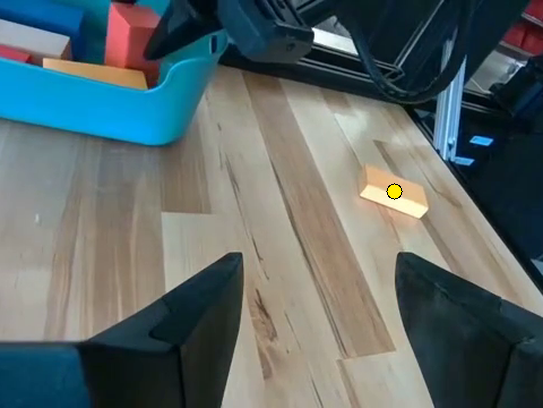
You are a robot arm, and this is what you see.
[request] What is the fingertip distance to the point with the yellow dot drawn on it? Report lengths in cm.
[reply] 22.1
